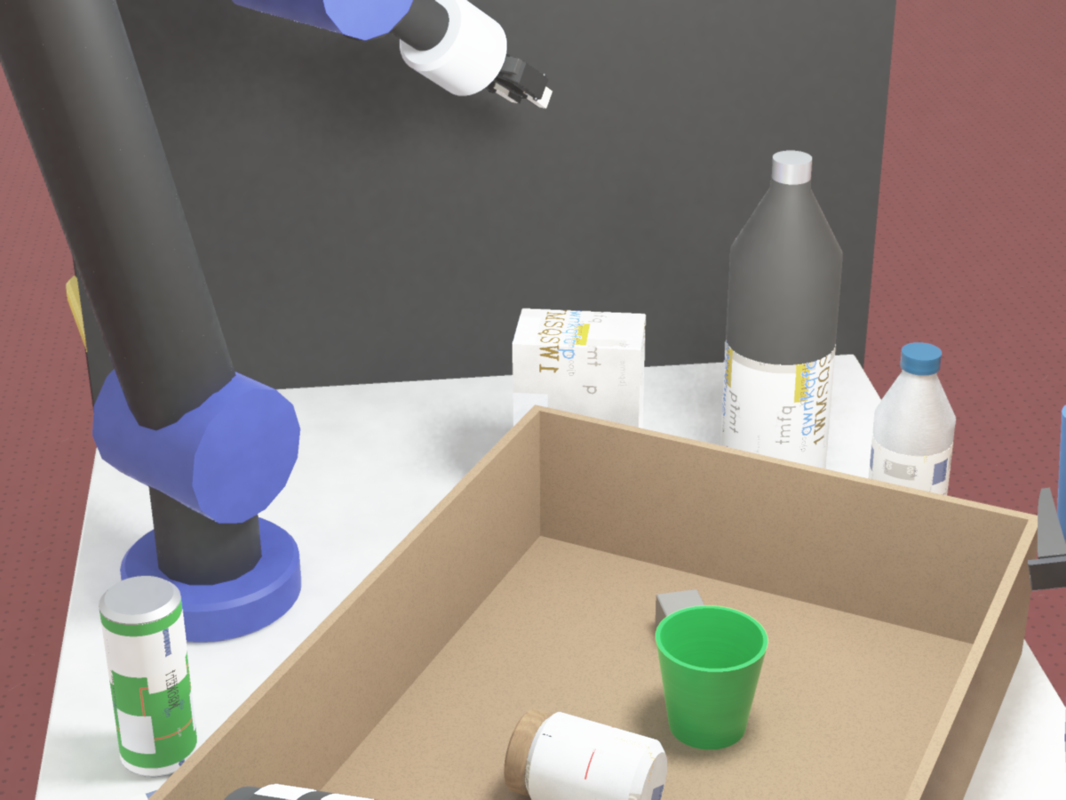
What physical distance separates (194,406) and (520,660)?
302 millimetres

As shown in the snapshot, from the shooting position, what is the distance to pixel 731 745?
128.2 centimetres

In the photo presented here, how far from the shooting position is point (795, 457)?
1.495 m

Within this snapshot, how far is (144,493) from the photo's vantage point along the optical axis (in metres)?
1.587

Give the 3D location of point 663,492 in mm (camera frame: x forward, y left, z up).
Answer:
(1447, -102, -72)

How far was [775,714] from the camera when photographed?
4.306ft

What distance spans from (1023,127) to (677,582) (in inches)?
125.55

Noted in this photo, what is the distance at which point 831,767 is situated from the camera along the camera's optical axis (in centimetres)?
126.1

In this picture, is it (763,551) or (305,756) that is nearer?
(305,756)

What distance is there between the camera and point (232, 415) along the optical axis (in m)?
1.326

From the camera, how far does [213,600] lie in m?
1.384

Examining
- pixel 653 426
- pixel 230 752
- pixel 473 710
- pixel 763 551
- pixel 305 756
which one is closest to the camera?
pixel 230 752

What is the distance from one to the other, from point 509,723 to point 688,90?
63.6cm

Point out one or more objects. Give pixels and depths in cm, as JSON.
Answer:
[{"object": "bottle", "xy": [782, 322], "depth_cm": 143.6}, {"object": "jar", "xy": [582, 760], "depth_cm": 118.6}]

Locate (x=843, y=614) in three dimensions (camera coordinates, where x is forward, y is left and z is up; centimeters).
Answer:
(141.9, -23.8, -16.4)

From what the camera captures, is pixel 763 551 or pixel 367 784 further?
pixel 763 551

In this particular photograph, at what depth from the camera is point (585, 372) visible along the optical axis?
146.8 cm

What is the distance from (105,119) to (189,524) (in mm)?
334
